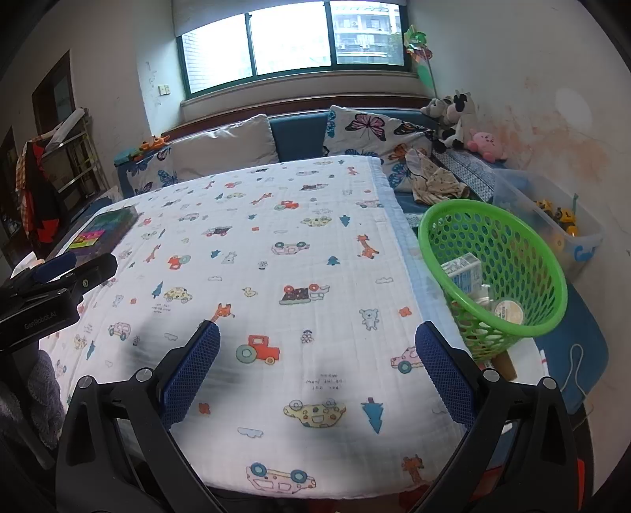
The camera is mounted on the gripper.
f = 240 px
Which is the more faraway one, pixel (292, 120) or pixel (166, 326)? Format: JSON
=> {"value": "pixel (292, 120)"}
Which is the more faraway one, pixel (475, 86) or pixel (195, 407)? Format: JSON
=> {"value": "pixel (475, 86)"}
Which is the more faraway one, pixel (332, 315) or pixel (298, 396)? Format: JSON
=> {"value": "pixel (332, 315)"}
Checking: how far is pixel (395, 125) from my camera right now, in inches? Format: JSON
=> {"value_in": 44.5}
